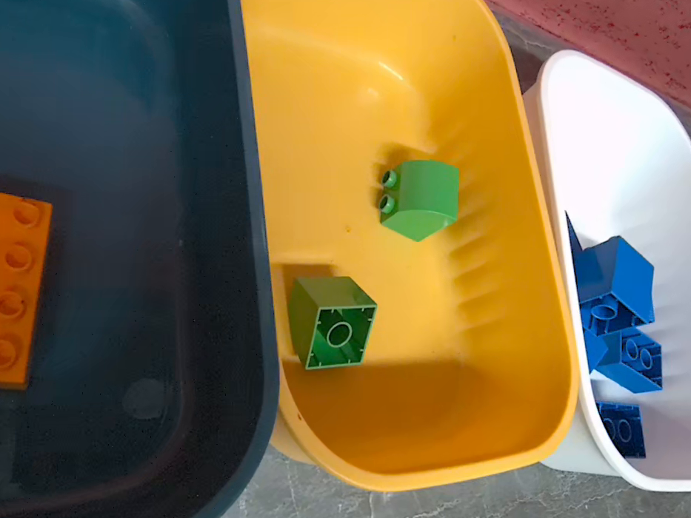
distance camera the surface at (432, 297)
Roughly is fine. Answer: 30 cm
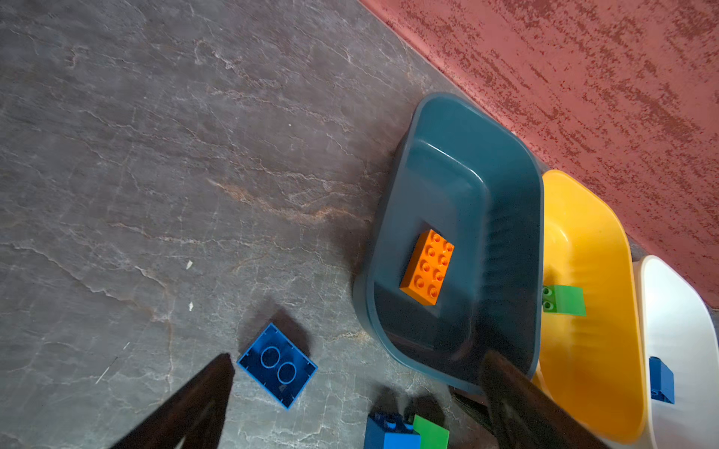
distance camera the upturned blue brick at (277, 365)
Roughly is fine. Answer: 18 cm
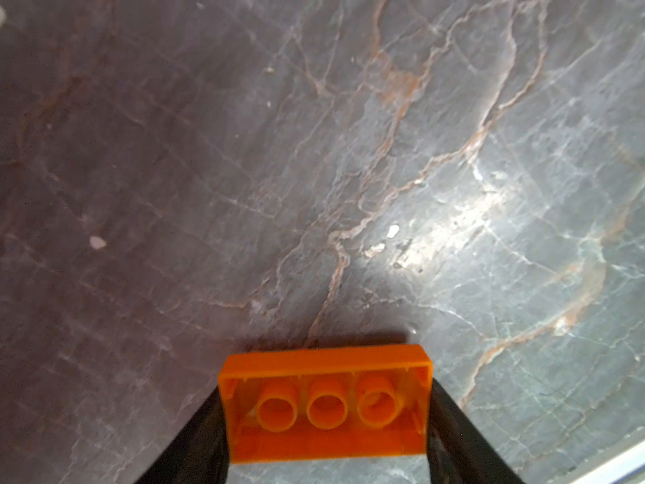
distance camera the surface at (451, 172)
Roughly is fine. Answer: 8 cm
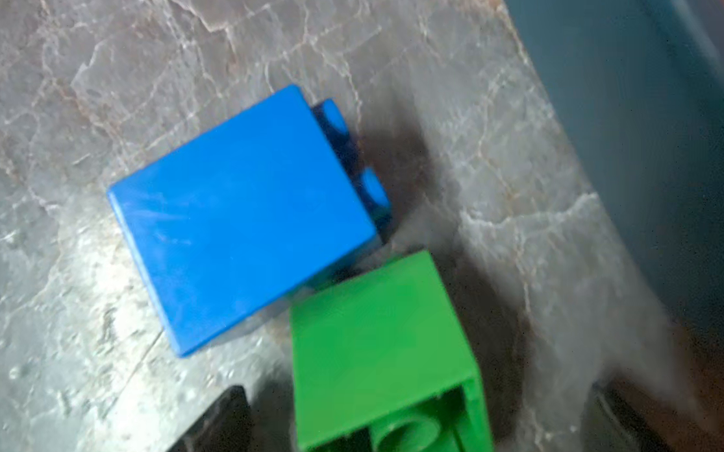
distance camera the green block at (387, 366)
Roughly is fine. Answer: 8 cm
